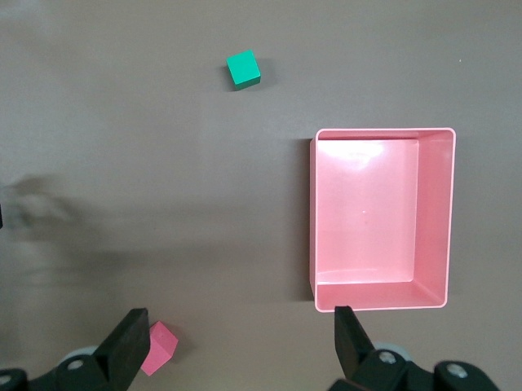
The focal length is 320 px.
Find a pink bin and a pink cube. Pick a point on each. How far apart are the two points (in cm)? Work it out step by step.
Pink bin: at (381, 182), depth ≈ 63.8 cm
Pink cube: at (164, 341), depth ≈ 61.2 cm
Offset across the image ≈ 53.3 cm
Depth offset = 63.8 − 61.2 = 2.6 cm
Total distance = √(offset across the image² + depth offset²) = √(53.3² + 2.6²) = 53.4 cm
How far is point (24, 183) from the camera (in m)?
0.610
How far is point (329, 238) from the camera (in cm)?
64.7
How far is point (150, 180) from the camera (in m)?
0.620
